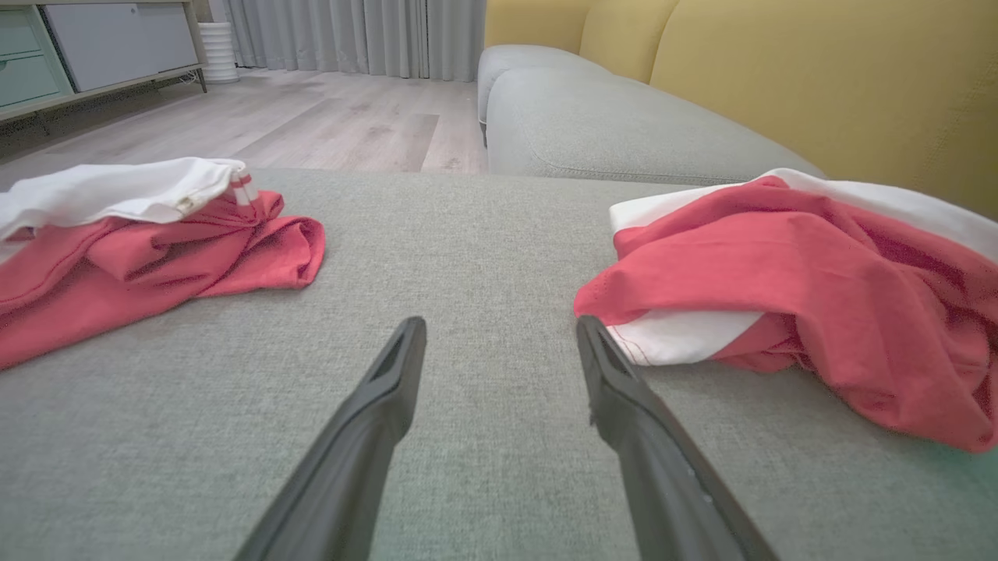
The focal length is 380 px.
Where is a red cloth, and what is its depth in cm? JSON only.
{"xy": [875, 294], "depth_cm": 15.4}
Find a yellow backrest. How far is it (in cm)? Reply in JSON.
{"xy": [625, 22], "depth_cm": 168.5}
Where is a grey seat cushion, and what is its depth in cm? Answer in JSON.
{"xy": [580, 125], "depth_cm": 67.1}
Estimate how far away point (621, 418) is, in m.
0.079
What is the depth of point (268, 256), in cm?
22.5
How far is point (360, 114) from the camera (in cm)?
206.9
